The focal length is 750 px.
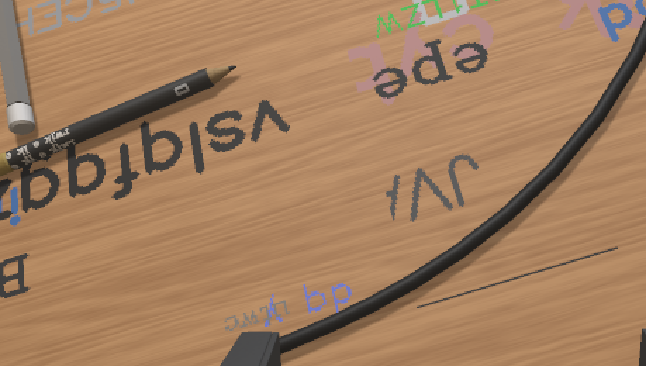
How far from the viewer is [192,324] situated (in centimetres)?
25.0

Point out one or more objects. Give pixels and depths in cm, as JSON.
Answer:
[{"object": "pen", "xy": [103, 121], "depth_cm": 28.8}, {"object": "pencil", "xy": [9, 48], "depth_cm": 31.3}]

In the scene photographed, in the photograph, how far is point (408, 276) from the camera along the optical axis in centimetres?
23.2

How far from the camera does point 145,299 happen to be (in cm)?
25.8

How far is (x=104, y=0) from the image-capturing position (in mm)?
324

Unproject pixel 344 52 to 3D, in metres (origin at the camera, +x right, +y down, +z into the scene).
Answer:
(0.008, -0.048, 0.282)

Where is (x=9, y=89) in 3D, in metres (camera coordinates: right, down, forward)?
(-0.117, -0.035, 0.303)

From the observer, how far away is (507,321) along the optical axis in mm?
222

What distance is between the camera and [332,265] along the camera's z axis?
246 mm

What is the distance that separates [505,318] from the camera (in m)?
0.223

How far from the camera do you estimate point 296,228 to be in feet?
0.837
